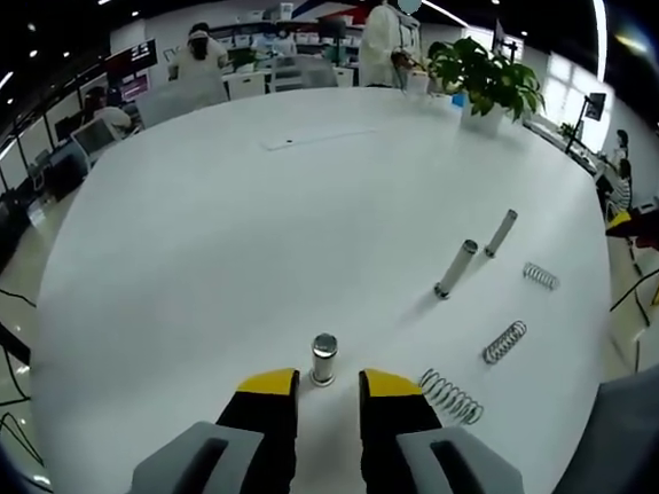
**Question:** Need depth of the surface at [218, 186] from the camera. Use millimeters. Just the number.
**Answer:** 299

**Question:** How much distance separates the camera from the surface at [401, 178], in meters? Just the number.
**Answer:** 0.326

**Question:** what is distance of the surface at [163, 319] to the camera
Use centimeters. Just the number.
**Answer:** 16.1

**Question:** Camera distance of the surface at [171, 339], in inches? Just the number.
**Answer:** 5.9

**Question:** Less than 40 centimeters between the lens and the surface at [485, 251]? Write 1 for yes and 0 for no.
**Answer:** 1

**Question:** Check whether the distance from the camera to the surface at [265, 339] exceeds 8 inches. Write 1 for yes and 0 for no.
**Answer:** 0

